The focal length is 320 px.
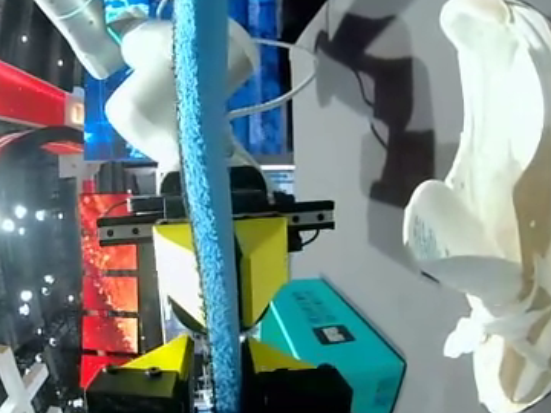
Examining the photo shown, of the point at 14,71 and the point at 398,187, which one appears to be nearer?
the point at 398,187

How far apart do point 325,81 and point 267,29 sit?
2.02 meters

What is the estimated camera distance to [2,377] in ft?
10.96

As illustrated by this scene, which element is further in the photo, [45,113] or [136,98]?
[45,113]

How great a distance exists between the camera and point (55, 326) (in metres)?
5.14

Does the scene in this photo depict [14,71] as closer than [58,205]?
Yes

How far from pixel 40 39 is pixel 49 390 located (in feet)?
23.75

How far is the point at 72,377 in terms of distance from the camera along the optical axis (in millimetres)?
5340

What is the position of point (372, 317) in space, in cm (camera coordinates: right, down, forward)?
(16.0, 17.5, 48.6)

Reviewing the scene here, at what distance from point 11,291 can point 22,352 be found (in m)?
1.23

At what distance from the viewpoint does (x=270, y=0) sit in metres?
2.33

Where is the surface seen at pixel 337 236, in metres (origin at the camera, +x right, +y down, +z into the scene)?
(0.125, 0.059, 0.645)

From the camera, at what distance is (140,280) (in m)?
5.83

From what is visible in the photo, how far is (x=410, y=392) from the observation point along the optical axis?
351 millimetres

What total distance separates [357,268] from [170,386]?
1.677 feet

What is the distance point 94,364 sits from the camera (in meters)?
5.52

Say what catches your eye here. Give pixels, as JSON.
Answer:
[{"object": "shoe", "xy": [521, 237]}]

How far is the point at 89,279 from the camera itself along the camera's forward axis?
5.61 metres
